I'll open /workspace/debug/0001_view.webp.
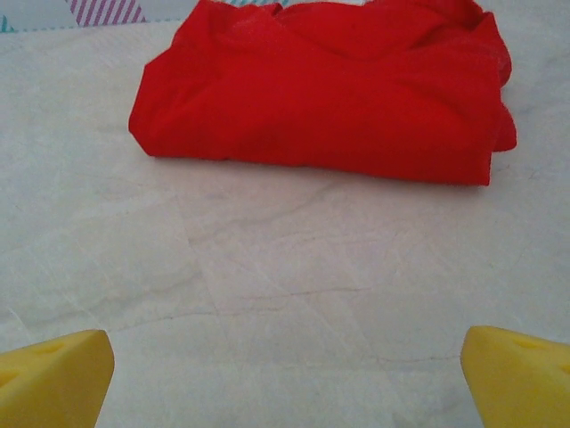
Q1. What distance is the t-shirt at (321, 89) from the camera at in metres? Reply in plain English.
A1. The distance from the camera to the t-shirt at (321, 89) is 0.195 m.

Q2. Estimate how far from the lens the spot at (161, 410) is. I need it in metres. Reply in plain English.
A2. From the lens, the spot at (161, 410) is about 0.145 m away.

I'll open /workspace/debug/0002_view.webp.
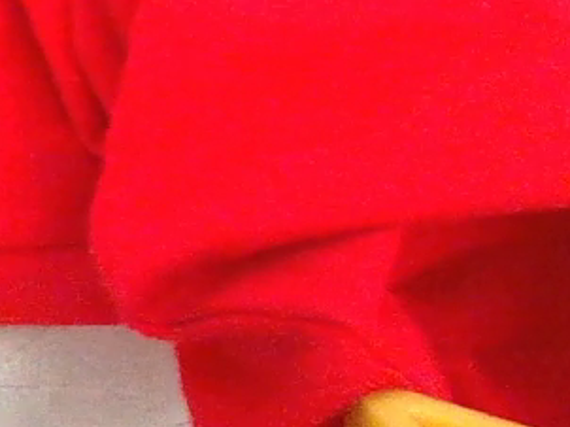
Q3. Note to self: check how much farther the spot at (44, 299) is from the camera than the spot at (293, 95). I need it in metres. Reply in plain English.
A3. The extra depth of the spot at (44, 299) over the spot at (293, 95) is 0.029 m.

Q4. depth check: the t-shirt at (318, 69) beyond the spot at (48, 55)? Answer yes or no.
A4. no

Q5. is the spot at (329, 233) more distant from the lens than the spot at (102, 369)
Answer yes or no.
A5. no

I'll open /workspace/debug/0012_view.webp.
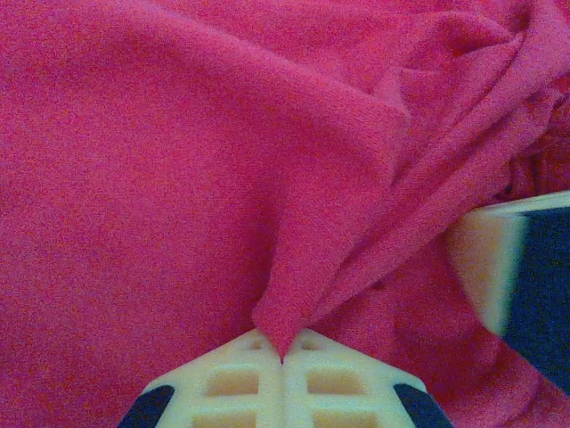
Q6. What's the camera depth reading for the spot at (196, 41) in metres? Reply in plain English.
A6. The spot at (196, 41) lies at roughly 0.106 m from the camera.

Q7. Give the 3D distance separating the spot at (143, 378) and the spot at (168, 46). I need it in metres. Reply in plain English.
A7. The straight-line distance between the spot at (143, 378) and the spot at (168, 46) is 0.101 m.

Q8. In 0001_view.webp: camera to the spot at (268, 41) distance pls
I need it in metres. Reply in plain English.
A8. The camera sees the spot at (268, 41) at a depth of 0.224 m.

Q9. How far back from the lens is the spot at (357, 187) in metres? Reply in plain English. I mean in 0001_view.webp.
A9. Measured from the camera, the spot at (357, 187) is 0.209 m away.

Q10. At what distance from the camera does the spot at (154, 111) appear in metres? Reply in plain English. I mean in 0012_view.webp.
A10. The spot at (154, 111) is at a depth of 0.112 m.

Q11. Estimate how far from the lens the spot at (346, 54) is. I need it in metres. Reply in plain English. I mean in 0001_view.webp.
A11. The spot at (346, 54) lies at roughly 0.211 m from the camera.

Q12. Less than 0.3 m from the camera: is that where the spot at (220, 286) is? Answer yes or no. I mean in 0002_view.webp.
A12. yes

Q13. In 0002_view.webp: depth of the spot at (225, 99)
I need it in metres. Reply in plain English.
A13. The image puts the spot at (225, 99) at a depth of 0.115 m.

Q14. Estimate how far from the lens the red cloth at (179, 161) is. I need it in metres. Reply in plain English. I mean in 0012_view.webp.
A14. The image puts the red cloth at (179, 161) at a depth of 0.111 m.

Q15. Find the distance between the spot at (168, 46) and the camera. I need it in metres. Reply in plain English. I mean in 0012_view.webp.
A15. The depth of the spot at (168, 46) is 0.106 m.

